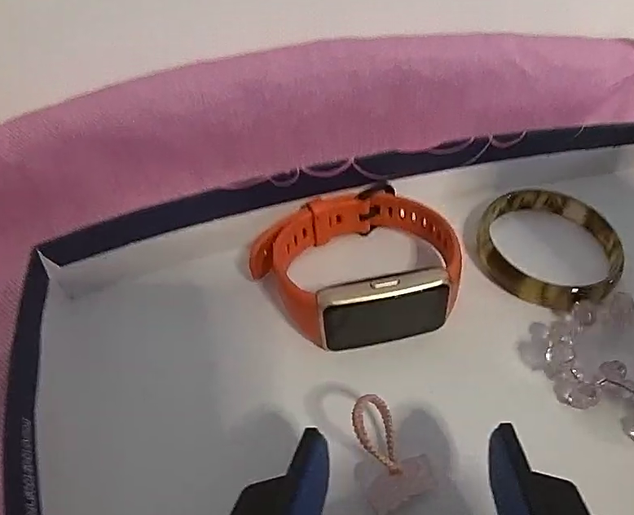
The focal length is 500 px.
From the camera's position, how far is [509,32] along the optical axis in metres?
0.260

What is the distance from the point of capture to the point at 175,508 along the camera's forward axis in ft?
0.426

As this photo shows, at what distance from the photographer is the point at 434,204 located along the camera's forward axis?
0.203 m

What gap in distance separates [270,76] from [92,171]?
0.102m

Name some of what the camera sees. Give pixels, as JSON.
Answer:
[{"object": "mottled olive bangle", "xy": [550, 260]}, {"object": "clear crystal bead bracelet", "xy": [615, 374]}, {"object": "orange-strapped watch", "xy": [371, 276]}]

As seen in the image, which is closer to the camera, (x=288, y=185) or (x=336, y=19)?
(x=288, y=185)

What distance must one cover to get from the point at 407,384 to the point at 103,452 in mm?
102

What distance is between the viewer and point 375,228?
0.659 ft

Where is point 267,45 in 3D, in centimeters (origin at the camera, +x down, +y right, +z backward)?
(-11.1, -2.9, -24.5)

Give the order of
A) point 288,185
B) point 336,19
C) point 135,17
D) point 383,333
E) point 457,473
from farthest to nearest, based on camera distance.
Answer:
point 336,19
point 135,17
point 288,185
point 383,333
point 457,473

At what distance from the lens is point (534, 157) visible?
0.679ft

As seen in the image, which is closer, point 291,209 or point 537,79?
point 291,209

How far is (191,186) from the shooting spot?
256 millimetres

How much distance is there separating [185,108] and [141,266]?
90mm

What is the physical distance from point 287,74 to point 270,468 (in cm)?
18.3

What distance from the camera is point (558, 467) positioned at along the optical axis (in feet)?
0.421

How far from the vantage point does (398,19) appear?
9.78 inches

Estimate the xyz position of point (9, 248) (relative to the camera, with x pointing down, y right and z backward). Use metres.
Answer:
(-0.010, -0.166, -0.233)
